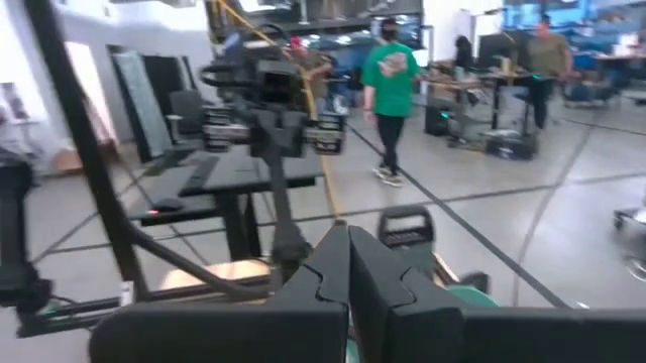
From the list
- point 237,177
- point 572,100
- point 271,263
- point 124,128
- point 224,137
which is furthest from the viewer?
point 572,100

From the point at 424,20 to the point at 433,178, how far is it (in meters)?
3.207

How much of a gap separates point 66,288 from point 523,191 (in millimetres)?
4081

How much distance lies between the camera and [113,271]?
2.543 metres

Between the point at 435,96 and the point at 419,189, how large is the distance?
2.636 m

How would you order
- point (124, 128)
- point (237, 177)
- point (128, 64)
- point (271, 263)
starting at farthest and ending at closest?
point (124, 128), point (128, 64), point (237, 177), point (271, 263)

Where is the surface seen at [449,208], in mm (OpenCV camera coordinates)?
(1234, 232, 3116)

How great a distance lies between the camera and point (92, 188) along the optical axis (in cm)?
65.6

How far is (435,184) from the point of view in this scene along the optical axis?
3.664 m

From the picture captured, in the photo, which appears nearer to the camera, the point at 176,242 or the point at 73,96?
the point at 73,96

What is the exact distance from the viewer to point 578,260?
85.94 inches

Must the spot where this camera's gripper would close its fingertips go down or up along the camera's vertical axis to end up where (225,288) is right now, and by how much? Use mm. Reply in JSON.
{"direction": "down", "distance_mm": 237}

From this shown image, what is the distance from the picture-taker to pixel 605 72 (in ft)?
18.165

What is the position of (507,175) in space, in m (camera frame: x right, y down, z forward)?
(2.113, -0.091, 3.676)

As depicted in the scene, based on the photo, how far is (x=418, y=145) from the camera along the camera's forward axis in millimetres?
5180

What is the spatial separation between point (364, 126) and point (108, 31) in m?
4.623

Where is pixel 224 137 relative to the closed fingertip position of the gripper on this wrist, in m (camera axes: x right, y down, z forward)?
(-0.135, -0.079, 0.316)

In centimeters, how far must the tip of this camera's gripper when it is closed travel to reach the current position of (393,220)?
57.4

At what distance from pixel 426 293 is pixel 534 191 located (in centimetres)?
382.4

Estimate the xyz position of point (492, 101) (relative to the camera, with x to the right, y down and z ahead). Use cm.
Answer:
(265.7, -128.0, 502.9)

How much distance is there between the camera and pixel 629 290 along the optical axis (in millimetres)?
1886

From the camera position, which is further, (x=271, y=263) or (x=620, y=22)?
(x=620, y=22)

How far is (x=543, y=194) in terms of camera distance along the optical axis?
10.426 ft

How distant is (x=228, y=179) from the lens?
124.2 cm

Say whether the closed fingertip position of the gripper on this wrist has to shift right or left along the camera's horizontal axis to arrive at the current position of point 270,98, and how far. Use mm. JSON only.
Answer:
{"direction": "left", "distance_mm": 80}

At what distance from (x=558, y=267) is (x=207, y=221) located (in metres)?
2.934

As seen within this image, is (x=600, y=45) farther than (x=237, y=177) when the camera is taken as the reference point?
Yes
